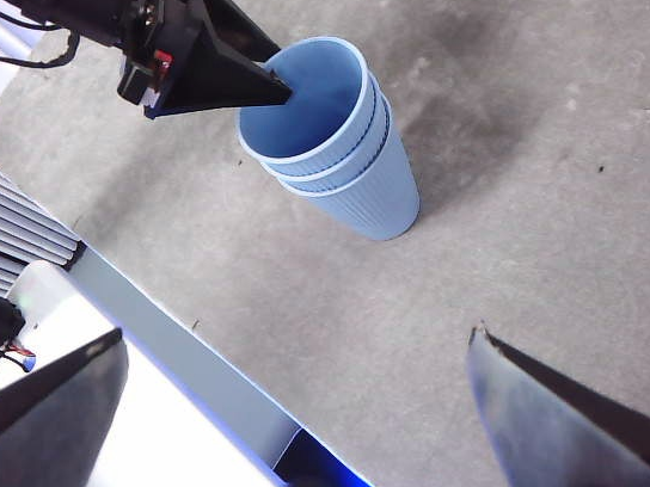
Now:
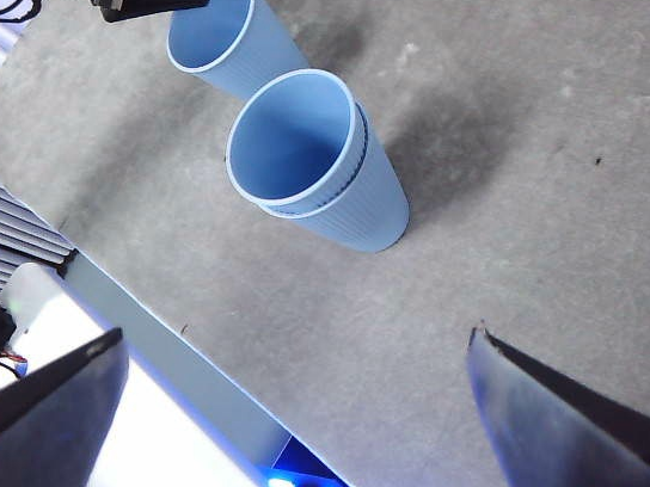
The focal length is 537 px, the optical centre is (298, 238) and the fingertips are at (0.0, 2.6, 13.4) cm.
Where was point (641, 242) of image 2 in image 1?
[641, 245]
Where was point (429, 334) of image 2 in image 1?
[438, 330]
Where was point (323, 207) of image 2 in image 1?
[339, 188]
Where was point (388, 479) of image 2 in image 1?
[396, 468]
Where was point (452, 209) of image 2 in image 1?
[461, 212]
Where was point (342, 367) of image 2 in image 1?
[352, 361]
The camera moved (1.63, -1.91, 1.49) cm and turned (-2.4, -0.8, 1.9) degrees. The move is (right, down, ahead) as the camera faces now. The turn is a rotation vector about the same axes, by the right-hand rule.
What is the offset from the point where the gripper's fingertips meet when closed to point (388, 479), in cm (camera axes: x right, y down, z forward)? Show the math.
In image 1: (396, 468)
Lens distortion: small
With the camera's turn undone = (396, 468) rotated by (2.4, 0.8, -1.9) degrees = (409, 439)
Parallax in y = 439 - 479 = -40 px
Pixels from centre = 439 - 238 = 201 px
Depth = (focal length * move down - pixels from centre * move ahead) / parallax = (537 * (-1.91) - 201 * 1.49) / (-40) = (-1025.67 - 299.49) / (-40) = -1325.16 / (-40) = 33.1 cm
Right of the camera = (x - centre x) * depth / focal length = (388 - 298) * 33.1 / 537 = 5.5 cm
Down from the camera = (y - centre y) * depth / focal length = (479 - 238) * 33.1 / 537 = 14.9 cm
Offset = (right, down, depth) - fingertips = (5.5, 14.9, 33.1) - (0.0, 2.6, 13.4) = (5.5, 12.3, 19.7) cm
Would closing now pinch that exact spot? no
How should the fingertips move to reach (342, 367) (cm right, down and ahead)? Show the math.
In image 1: (352, 361)
Lens distortion: small
With the camera's turn undone = (352, 361) rotated by (2.4, 0.8, -1.9) degrees = (363, 336)
Parallax in y = 336 - 367 = -31 px
Pixels from centre = 336 - 238 = 98 px
Depth = (focal length * move down - pixels from centre * move ahead) / parallax = (537 * (-1.91) - 98 * 1.49) / (-31) = (-1025.67 - 146.02) / (-31) = -1171.69 / (-31) = 37.8 cm
Right of the camera = (x - centre x) * depth / focal length = (342 - 298) * 37.8 / 537 = 3.1 cm
Down from the camera = (y - centre y) * depth / focal length = (367 - 238) * 37.8 / 537 = 9.1 cm
Offset = (right, down, depth) - fingertips = (3.1, 9.1, 37.8) - (0.0, 2.6, 13.4) = (3.1, 6.5, 24.4) cm
Would closing now pinch that exact spot? no
